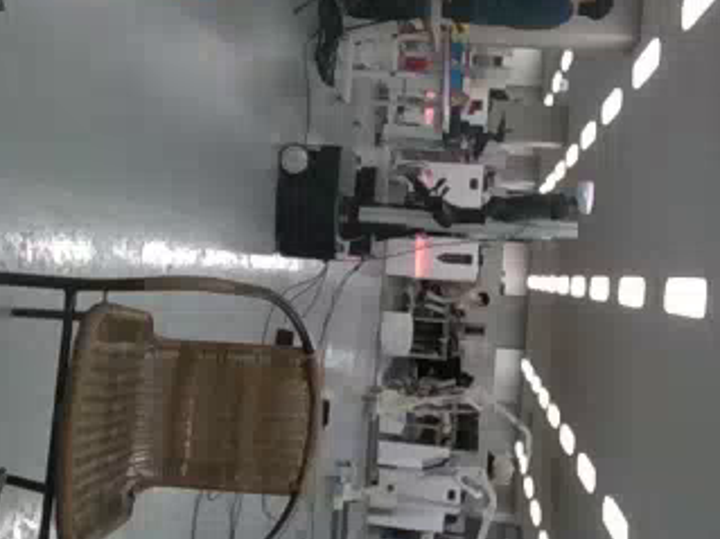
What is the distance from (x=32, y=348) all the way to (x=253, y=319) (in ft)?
7.122

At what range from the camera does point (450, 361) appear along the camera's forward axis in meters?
8.605

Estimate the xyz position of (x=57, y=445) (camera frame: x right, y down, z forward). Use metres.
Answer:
(-0.499, 0.291, 1.455)

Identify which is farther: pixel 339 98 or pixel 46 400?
pixel 339 98

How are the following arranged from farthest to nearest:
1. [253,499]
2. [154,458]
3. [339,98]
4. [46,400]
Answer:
[339,98] > [253,499] > [46,400] > [154,458]

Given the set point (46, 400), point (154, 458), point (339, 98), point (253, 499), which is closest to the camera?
point (154, 458)

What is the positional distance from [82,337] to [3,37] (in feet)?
2.680

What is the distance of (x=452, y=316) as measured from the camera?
27.916 feet

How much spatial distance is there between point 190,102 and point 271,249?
1493 millimetres

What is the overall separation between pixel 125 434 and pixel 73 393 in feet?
0.898

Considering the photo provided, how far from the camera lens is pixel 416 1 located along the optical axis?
5.565 metres

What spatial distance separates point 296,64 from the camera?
478.6 centimetres

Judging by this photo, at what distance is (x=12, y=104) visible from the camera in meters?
1.964

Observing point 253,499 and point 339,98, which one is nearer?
point 253,499

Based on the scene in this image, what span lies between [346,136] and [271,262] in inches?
84.32

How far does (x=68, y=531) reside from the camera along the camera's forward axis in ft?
4.768

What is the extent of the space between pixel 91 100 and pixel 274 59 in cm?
202.8

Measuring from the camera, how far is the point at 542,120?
882.3 cm

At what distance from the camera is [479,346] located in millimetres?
8919

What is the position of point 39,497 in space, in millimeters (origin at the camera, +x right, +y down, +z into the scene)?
(-804, 573, 2211)

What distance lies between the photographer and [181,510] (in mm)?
3556

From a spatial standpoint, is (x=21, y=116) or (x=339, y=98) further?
(x=339, y=98)

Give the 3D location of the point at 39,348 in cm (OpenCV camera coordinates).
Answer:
(-78.9, 19.5, 216.1)
